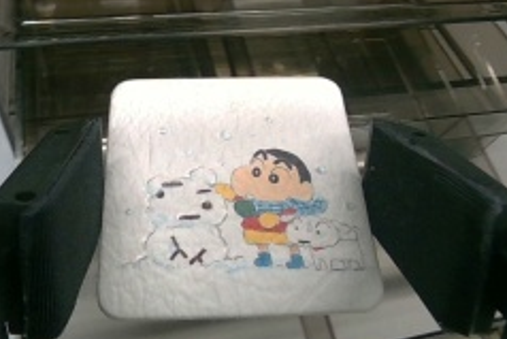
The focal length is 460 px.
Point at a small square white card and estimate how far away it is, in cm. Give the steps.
Pixel: (237, 239)
Endpoints: (106, 199), (361, 195)
Span in pixels = sqrt((361 - 106)^2 + (199 - 195)^2) = 255 px
Real span ≈ 5.1 cm
Distance = focal length * real span / span in pixels = 460 * 5.1 / 255 = 9.2 cm
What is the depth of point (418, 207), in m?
0.080
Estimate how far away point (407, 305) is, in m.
0.208
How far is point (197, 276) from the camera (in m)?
0.085
